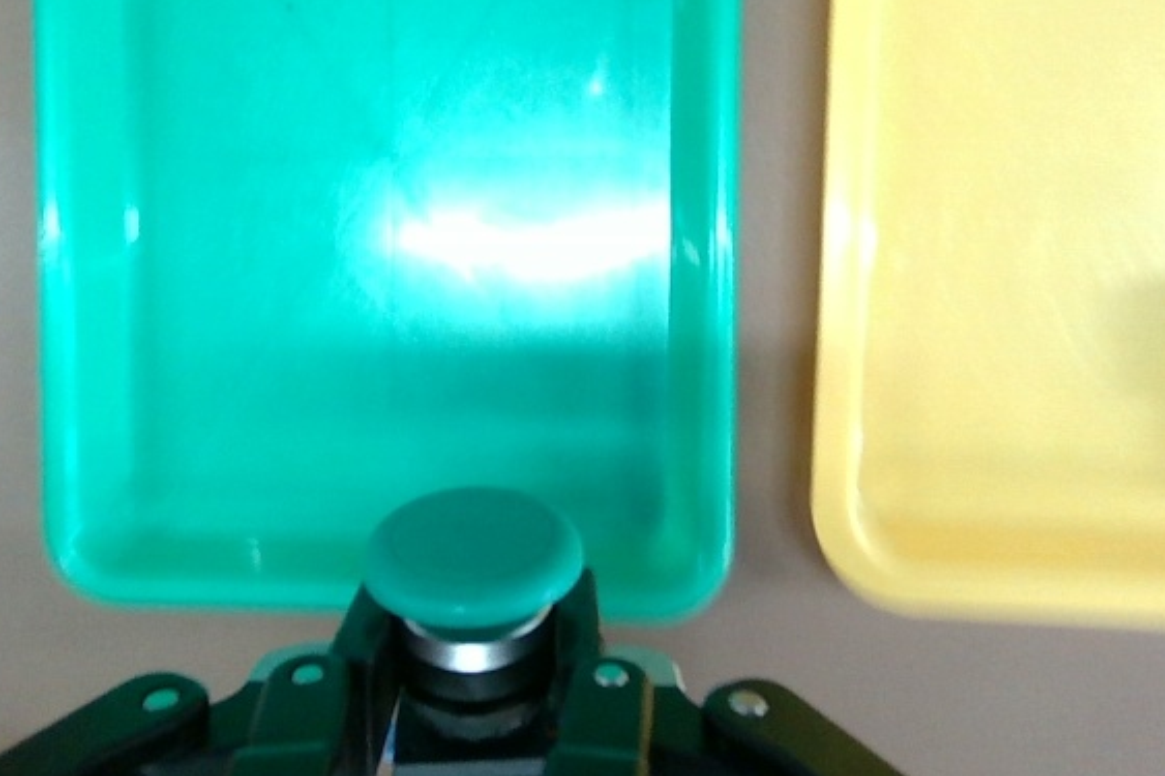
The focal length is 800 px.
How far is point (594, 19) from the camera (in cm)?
29.8
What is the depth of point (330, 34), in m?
0.305
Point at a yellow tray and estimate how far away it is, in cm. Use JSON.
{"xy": [1002, 458], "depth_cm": 29.8}
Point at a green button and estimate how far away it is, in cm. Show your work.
Position in the image: (464, 559)
Edge pixels: (367, 558), (582, 558)
Apparent size = 582 - 367 = 215 px
True size ≈ 3.7 cm
Distance = focal length * true size / apparent size = 800 * 3.7 / 215 = 13.8 cm
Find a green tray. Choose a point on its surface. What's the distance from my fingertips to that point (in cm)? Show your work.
Where the fingertips would meet: at (484, 617), depth ≈ 16.4 cm
Green tray: at (387, 94), depth ≈ 30.4 cm
Forward = object depth - fingertip depth = 30.4 - 16.4 = 14.0 cm
Right of the fingertips ≈ -4.6 cm
Down from the fingertips ≈ -14.8 cm
Total distance = sqrt(forward^2 + right^2 + down^2) = sqrt(14.0^2 + (-4.6)^2 + (-14.8)^2) = 20.9 cm
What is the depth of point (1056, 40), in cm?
28.8
